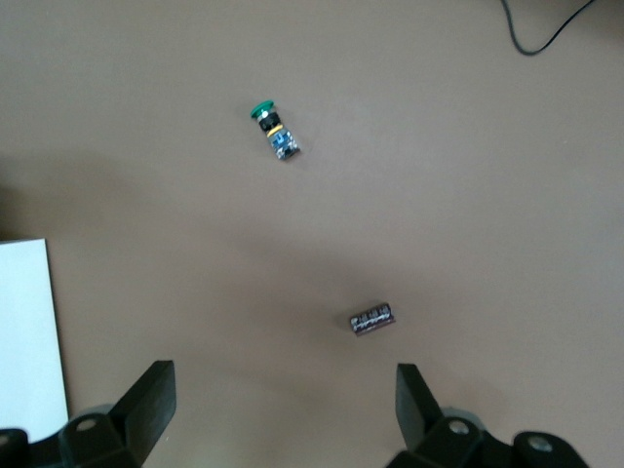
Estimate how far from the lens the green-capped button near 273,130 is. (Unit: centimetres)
51.6 cm.

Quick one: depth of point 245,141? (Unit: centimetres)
55.2 cm.

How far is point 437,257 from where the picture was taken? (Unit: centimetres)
55.2 cm.

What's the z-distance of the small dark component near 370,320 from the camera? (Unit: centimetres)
54.8 cm.

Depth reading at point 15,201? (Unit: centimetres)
59.2 cm.

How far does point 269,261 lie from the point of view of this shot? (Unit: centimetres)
57.2 cm.

